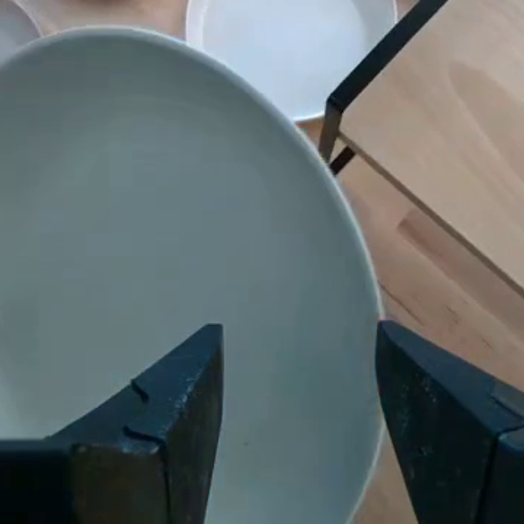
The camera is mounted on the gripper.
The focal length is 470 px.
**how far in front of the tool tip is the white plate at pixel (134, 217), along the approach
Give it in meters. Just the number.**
0.079

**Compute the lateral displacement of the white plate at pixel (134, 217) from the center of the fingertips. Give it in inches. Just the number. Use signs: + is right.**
-2.3

